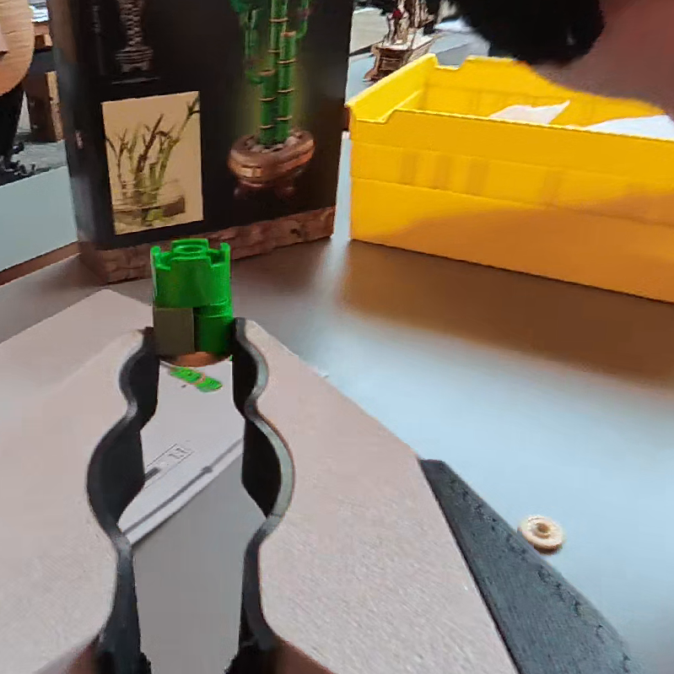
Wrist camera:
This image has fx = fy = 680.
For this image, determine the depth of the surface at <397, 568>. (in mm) 79 millimeters.
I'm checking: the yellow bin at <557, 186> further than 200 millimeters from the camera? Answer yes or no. Yes.
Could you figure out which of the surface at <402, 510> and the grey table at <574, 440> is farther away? The grey table at <574, 440>.
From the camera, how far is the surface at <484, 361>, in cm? 41.9 centimeters.
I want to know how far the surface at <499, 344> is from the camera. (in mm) 438 millimeters.
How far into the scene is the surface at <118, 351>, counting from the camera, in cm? 11.5 centimeters.
